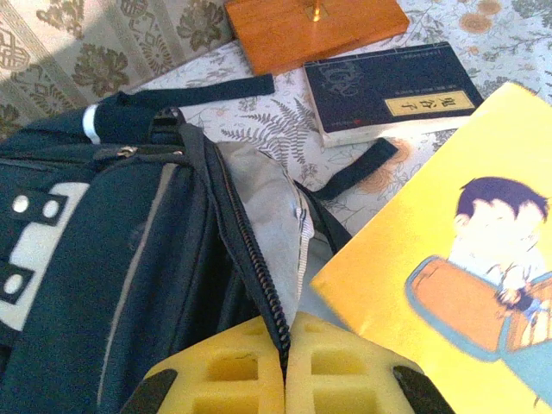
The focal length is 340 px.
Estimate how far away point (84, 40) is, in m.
0.38
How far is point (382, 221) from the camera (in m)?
0.18
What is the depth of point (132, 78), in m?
0.45
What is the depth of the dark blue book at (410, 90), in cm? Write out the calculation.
Real size ≈ 18.6 cm
Opposite edges: (313, 105), (471, 81)
Apparent size = √((471 − 313)² + (105 − 81)²) = 160 px
Depth = focal length × real size ÷ apparent size = 340 × 18.6 ÷ 160 = 39.5 cm
